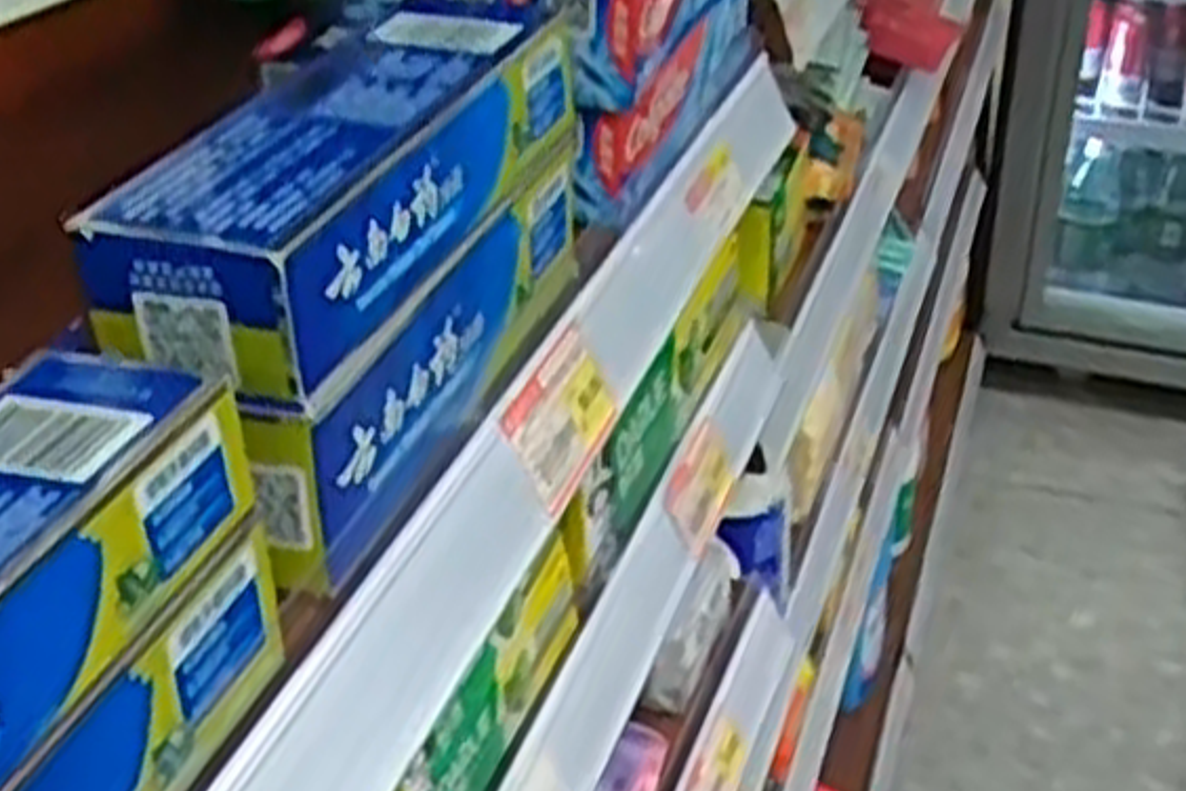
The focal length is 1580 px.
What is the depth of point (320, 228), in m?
0.425
